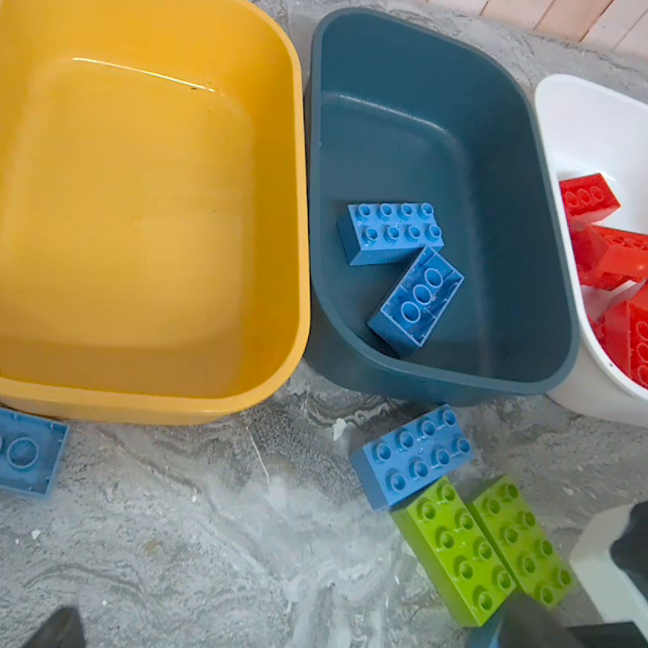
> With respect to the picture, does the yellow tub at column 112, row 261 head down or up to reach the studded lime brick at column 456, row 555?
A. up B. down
B
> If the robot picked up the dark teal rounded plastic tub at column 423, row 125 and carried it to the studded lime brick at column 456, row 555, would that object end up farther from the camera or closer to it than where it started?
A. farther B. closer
B
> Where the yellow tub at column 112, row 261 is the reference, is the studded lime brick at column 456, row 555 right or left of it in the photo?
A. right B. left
A
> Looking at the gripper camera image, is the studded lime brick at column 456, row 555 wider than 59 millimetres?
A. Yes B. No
B
